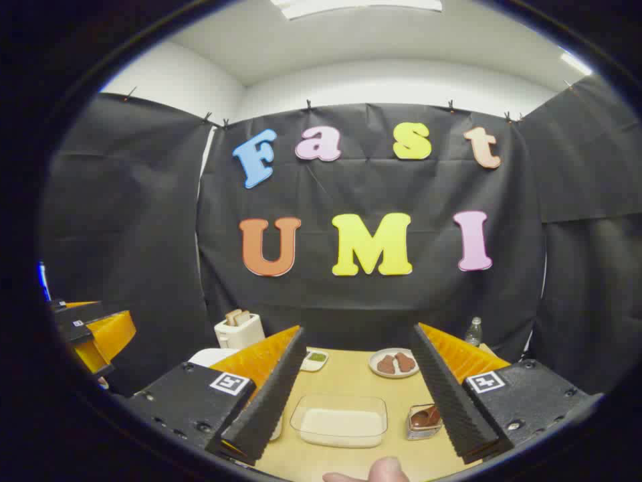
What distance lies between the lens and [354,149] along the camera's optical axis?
3.317 ft

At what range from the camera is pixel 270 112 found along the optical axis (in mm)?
1134

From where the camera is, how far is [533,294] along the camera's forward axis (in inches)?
26.67

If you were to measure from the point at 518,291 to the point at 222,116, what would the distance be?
208.5 cm

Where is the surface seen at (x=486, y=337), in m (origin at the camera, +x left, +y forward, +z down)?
(-0.813, 0.737, 0.565)

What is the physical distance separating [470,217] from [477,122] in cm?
75.7

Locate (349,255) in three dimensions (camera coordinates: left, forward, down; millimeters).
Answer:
(-129, 973, 75)

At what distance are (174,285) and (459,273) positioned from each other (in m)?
1.378

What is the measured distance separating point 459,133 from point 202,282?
1712 mm

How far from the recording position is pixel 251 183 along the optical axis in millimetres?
1066

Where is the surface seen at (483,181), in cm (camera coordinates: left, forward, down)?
(-82.3, 83.9, -36.4)

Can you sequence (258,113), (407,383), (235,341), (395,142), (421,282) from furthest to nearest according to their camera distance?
(258,113)
(395,142)
(421,282)
(235,341)
(407,383)

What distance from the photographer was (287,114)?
108.0 centimetres

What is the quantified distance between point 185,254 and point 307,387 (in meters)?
0.846

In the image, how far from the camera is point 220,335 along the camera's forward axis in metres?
0.699

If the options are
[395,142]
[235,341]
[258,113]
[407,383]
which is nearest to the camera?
[407,383]

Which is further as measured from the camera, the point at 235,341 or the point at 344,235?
the point at 344,235

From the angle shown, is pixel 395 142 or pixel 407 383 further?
pixel 395 142

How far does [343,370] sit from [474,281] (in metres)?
0.739

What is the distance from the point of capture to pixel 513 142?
77.0 centimetres

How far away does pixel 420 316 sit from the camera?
849 mm

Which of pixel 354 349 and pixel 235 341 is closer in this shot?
pixel 235 341

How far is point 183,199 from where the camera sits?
907 mm
